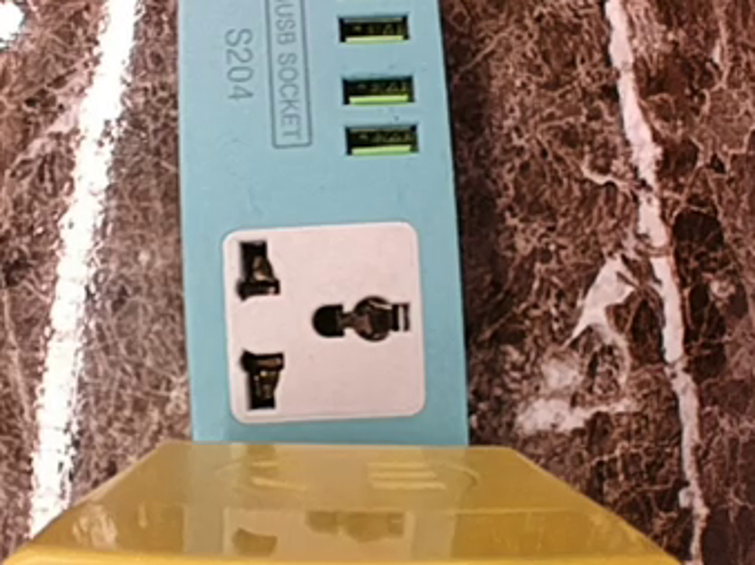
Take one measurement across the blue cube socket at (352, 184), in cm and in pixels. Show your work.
Actual size: about 4.7 cm
Endpoints: (184, 192), (453, 180)
Size in pixels = sqrt((453 - 184)^2 + (192 - 180)^2) = 269 px
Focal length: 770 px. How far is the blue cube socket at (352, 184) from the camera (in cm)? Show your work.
Distance from the camera = focal length * actual size / size in pixels = 770 * 4.7 / 269 = 13.5 cm
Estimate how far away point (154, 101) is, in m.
0.160
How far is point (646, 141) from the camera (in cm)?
16.0
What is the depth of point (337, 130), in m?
0.130
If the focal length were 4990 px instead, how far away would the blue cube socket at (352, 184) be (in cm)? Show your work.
Distance from the camera = focal length * actual size / size in pixels = 4990 * 4.7 / 269 = 87.2 cm
